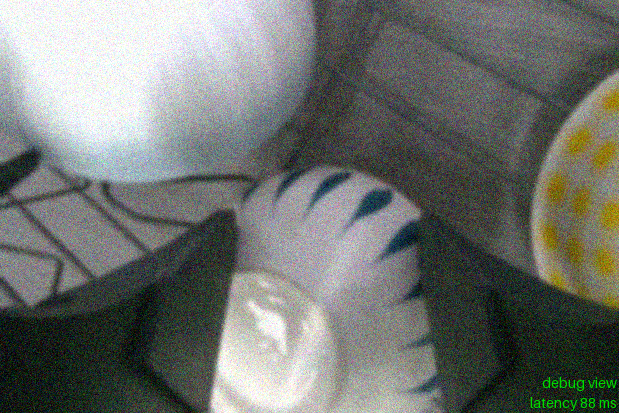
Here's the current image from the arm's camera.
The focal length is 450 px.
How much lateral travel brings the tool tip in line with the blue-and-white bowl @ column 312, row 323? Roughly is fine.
left: 3 millimetres
